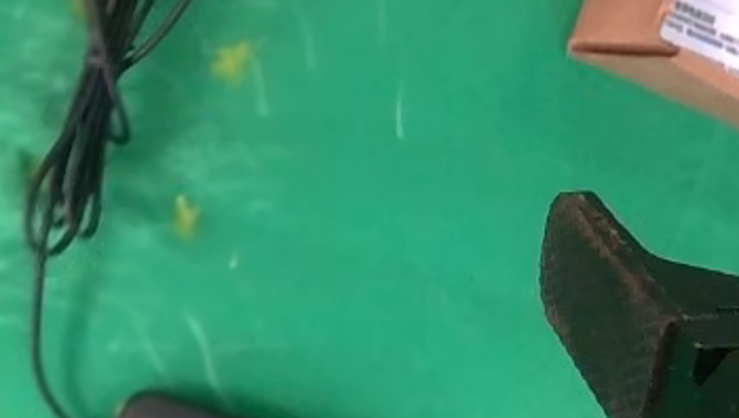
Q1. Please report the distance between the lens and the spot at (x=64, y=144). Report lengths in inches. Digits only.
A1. 11.5

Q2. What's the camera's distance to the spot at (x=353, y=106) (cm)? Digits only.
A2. 33.7

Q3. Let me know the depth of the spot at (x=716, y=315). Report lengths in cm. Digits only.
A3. 12.3

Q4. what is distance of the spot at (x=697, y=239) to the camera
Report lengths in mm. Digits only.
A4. 415

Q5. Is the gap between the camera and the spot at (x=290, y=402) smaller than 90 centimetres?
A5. Yes.

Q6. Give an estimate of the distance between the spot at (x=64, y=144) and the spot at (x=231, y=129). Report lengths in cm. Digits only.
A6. 5.9

